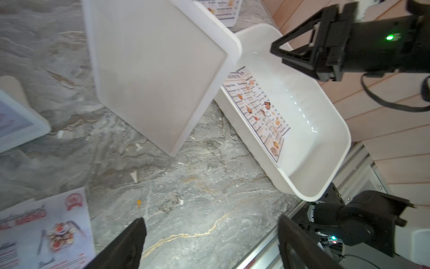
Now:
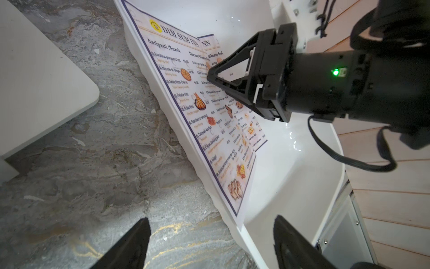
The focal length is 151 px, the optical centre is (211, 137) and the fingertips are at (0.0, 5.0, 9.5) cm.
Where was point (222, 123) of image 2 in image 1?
[261, 119]
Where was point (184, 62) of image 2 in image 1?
[237, 90]
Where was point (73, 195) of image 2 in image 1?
[194, 162]
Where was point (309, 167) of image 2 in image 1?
[326, 143]
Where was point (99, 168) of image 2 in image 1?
[202, 149]
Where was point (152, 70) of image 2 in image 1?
[229, 99]
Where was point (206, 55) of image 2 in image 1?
[244, 81]
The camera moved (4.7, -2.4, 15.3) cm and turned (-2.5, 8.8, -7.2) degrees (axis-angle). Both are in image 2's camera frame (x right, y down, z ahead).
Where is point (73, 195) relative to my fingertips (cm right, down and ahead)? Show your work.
Same point in image 1: (194, 162)
Lens distortion: small
Corrected for the turn = (194, 162) rotated by (2.5, -8.8, 7.2) degrees = (167, 152)
Parallax in x = 167 - 73 = 94 px
Pixels from centre = 167 - 211 = -44 px
Depth = (focal length * move right - pixels from centre * move ahead) / parallax = (151 * 4.7 - (-44) * 15.3) / 94 = (709.7 - (-673.2)) / 94 = 1382.9 / 94 = 14.7 cm
Right of the camera ≈ -13.4 cm
Down from the camera ≈ 5.3 cm
Offset = (right, down, depth) - fingertips = (-13.4, 5.3, 14.7) - (0.0, 5.0, 9.5) = (-13.4, 0.3, 5.2) cm
Would the fingertips close on that exact spot? no
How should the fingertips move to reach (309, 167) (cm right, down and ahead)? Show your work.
Same point in image 1: (326, 143)
Lens distortion: small, but non-square pixels can throw off triangulation
Depth ≈ 28.7 cm
Right of the camera ≈ 18.7 cm
Down from the camera ≈ 5.3 cm
Offset = (right, down, depth) - fingertips = (18.7, 5.3, 28.7) - (0.0, 5.0, 9.5) = (18.7, 0.3, 19.2) cm
Would the fingertips close on that exact spot? no
